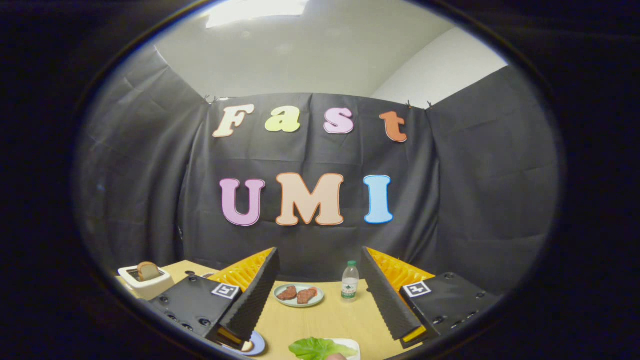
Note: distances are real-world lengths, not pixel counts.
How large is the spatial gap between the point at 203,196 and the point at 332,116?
1046 mm

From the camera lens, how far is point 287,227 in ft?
2.759

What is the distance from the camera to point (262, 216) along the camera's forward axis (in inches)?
33.48

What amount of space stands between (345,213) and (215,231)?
0.798m

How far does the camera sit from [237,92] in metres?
1.727

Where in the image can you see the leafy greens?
(315, 347)

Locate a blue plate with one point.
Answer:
(256, 342)

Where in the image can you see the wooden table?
(324, 325)

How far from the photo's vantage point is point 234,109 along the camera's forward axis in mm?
1010

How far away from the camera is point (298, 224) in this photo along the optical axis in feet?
2.775

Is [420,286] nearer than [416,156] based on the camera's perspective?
Yes

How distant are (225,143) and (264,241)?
78.1 centimetres

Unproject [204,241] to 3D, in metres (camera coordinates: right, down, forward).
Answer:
(-0.769, 0.406, 0.796)

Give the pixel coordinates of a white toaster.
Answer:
[145,283]

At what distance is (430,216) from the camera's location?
33.09 inches

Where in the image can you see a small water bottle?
(350, 281)

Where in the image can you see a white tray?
(350,345)

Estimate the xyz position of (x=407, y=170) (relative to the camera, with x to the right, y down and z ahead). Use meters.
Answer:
(0.520, -0.116, 0.923)

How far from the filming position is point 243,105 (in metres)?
1.017

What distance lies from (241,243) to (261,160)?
0.576 meters

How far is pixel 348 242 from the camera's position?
0.829 meters

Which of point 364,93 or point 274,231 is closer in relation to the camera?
point 274,231
